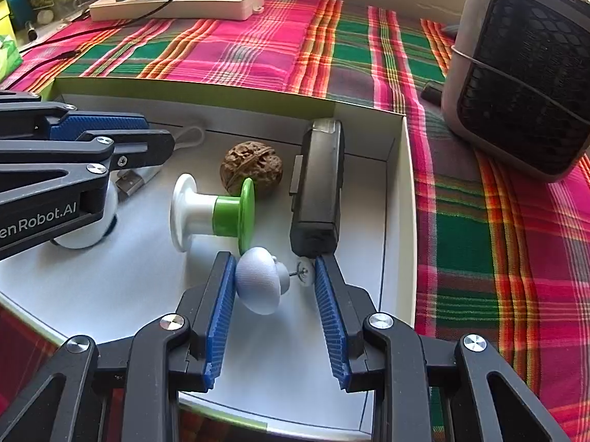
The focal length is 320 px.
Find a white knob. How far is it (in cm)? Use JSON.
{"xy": [257, 285], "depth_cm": 10.5}
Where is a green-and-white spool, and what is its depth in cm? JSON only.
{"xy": [212, 213], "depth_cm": 12.5}
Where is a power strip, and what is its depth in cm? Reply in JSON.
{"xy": [176, 2], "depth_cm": 33.2}
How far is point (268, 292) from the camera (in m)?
0.105
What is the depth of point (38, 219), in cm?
7.2
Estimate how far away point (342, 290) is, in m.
0.093
